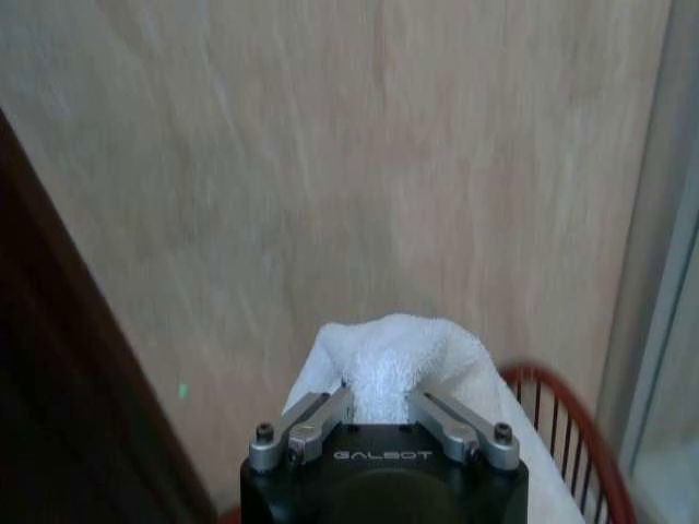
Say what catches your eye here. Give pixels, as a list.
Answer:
- towel (384, 353)

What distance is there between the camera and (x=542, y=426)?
410 millimetres
